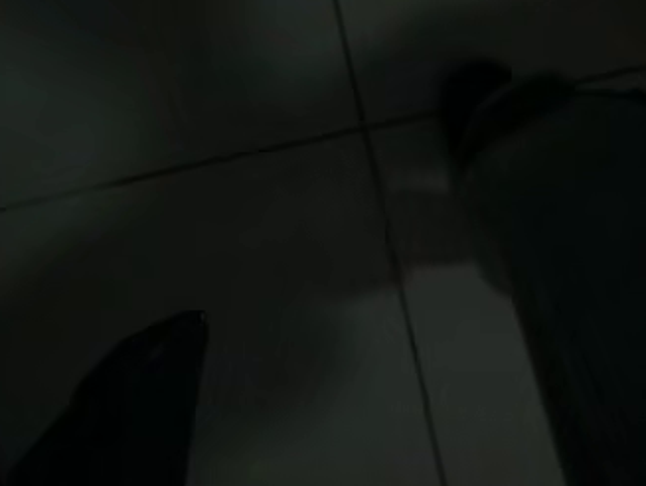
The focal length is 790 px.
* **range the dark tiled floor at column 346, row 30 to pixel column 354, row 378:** 26.8 cm
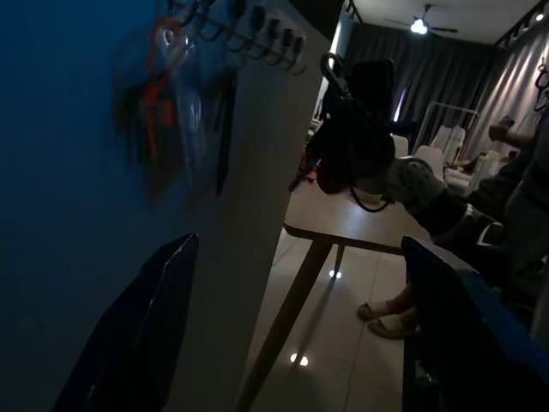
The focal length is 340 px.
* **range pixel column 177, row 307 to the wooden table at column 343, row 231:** 64.5 cm
